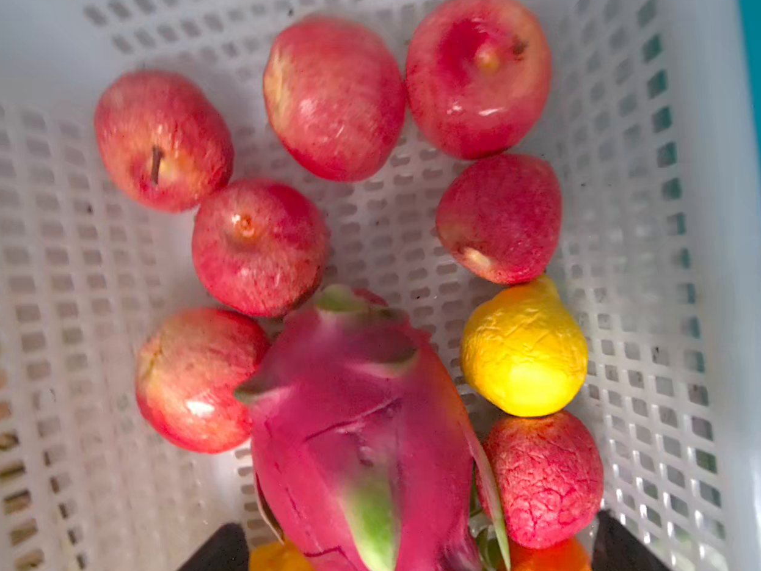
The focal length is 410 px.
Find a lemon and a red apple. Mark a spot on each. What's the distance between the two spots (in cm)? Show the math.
Lemon: at (523, 346), depth: about 16.4 cm
Red apple: at (478, 54), depth: about 16.2 cm
Gap in the image plane: about 11.0 cm
Depth gap = 16.4 - 16.2 = 0.2 cm
Total distance = sqrt(gap in the image plane^2 + depth gap^2) = sqrt(11.0^2 + 0.2^2) = 11.0 cm
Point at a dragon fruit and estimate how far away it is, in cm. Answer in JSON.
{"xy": [368, 448], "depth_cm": 13.4}
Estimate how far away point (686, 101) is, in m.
0.12
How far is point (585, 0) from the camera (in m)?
0.15
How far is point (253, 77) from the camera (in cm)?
20.3
